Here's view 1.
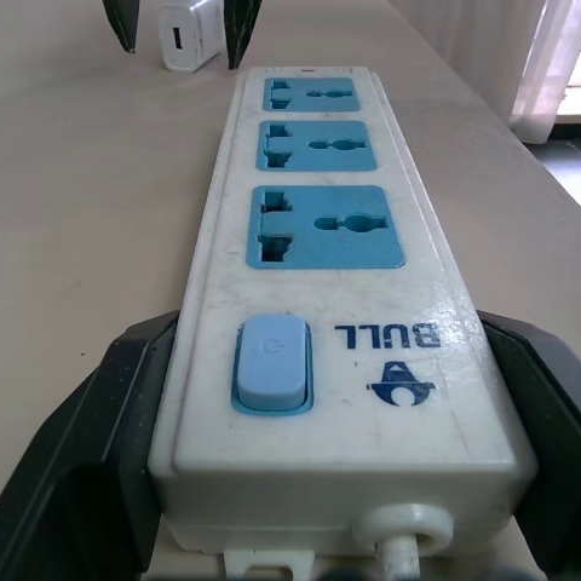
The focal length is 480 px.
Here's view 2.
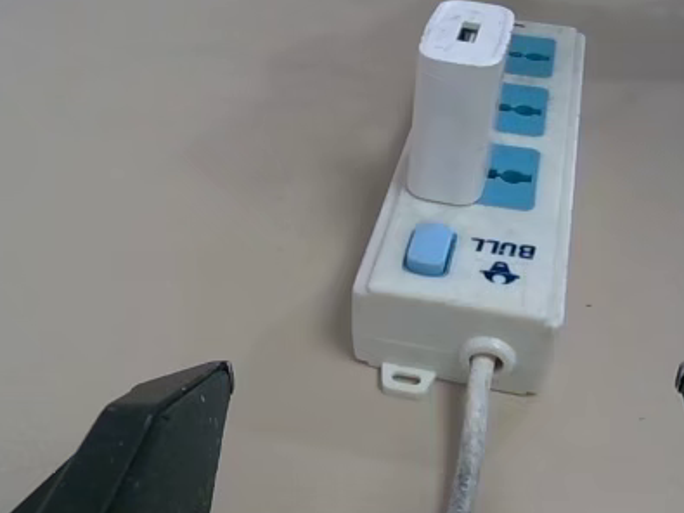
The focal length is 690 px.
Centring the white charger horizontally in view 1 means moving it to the right.
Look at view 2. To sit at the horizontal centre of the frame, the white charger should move left.
